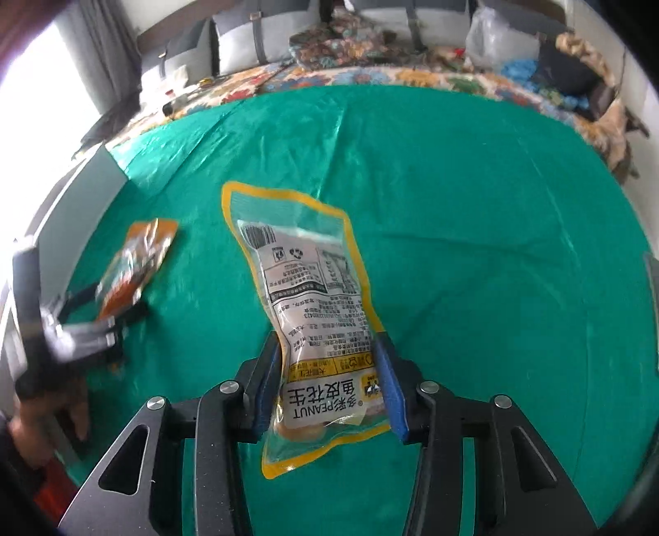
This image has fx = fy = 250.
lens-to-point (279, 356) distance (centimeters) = 10.0
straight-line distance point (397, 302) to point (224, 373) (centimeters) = 12.9
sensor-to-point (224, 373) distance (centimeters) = 15.9
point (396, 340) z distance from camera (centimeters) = 15.3
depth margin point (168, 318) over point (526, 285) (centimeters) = 3.7
